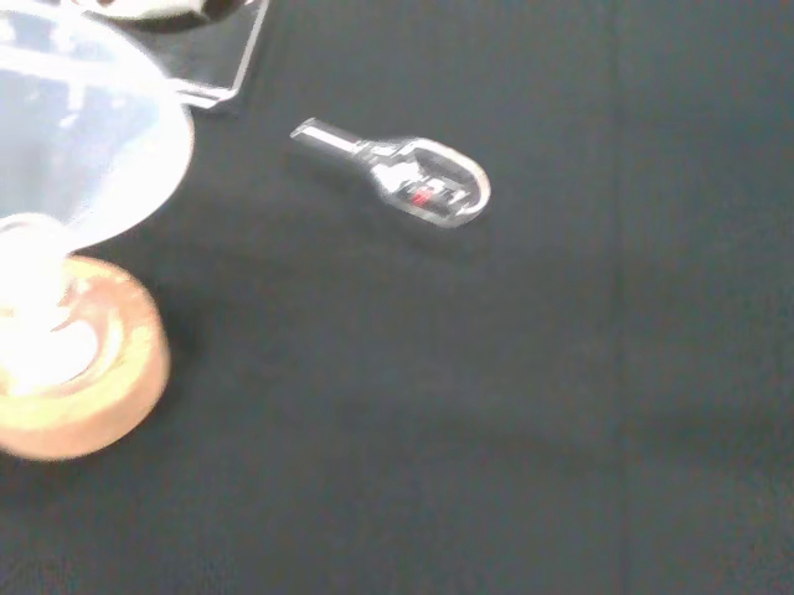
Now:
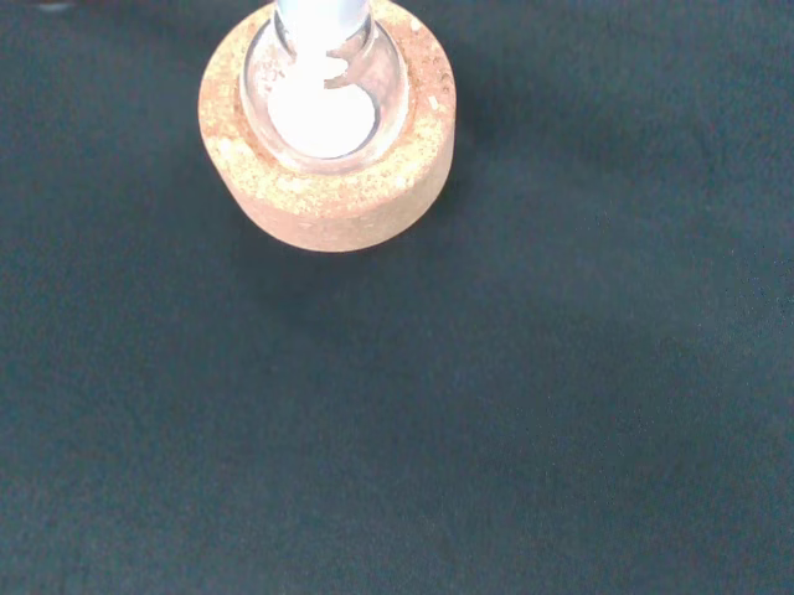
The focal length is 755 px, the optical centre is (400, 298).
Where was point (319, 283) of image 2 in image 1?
[56, 484]
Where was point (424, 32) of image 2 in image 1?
[130, 283]
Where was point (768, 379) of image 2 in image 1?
[411, 503]
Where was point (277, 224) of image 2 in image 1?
[15, 440]
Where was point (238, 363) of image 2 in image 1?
out of view
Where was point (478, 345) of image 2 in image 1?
[194, 513]
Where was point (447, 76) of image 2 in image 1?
[152, 311]
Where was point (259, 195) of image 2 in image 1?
out of view
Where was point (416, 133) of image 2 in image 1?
[128, 355]
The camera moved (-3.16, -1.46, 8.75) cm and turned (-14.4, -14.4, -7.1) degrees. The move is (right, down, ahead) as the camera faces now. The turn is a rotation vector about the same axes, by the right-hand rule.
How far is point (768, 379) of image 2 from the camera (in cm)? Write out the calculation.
Same point in image 1: (411, 503)
Lens distortion: small
Without the rotation = (411, 503) rotated by (14.4, 14.4, 7.1) degrees = (588, 323)
Parallax in x = 588 - 768 = -180 px
Pixels from centre = 588 - 400 = 188 px
Depth = (focal length × move right - pixels from centre × move ahead) / parallax = (755 × (-3.16) - 188 × 8.75) / (-180) = (-2385.8 - 1645) / (-180) = -4030.8 / (-180) = 22.4 cm
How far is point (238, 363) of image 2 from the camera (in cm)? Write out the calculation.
Same point in image 1: out of view, so can't triangulate
Estimated depth ≈ 23.8 cm
